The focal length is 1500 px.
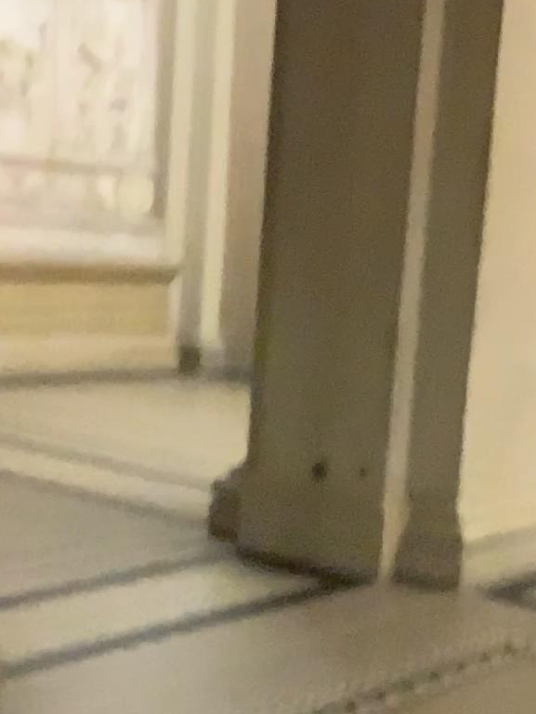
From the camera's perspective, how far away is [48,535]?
4.86m

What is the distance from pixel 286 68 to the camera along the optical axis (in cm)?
505

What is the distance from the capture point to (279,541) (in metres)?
4.92

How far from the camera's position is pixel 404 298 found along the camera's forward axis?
193 inches

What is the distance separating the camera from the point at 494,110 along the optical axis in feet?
15.8

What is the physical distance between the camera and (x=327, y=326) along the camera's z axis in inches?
196

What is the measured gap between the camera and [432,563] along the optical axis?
476cm
